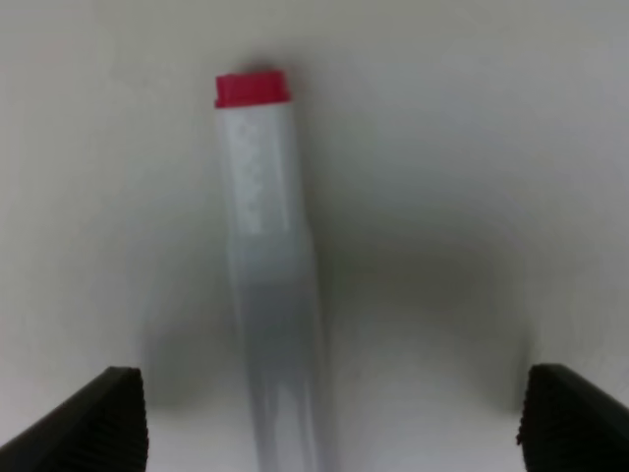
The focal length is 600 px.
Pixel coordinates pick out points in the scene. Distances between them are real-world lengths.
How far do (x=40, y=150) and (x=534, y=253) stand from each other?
0.094 meters

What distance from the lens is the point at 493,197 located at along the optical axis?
112 mm

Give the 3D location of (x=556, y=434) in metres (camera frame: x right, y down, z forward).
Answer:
(0.041, 0.034, 0.102)

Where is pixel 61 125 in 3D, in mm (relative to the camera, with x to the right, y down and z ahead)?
(-46, -19, 109)

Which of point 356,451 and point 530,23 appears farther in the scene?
point 356,451

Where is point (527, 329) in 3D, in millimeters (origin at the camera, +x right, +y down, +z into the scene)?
(42, 19, 120)

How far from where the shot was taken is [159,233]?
11.5cm

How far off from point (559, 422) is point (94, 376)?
89 millimetres

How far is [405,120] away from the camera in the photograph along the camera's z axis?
10.8cm

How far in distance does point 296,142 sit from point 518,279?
0.050m

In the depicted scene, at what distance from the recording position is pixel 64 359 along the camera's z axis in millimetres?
122

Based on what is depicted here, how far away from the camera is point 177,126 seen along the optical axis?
4.27 inches

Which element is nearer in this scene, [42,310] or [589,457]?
[589,457]

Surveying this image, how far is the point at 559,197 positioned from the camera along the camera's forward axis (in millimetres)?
112

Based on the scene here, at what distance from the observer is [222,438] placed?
0.417 feet

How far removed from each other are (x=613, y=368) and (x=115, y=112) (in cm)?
10.9

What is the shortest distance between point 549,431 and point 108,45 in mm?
102

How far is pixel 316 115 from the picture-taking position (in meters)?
0.108

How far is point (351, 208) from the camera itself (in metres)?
0.113

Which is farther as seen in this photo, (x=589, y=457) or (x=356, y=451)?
(x=356, y=451)
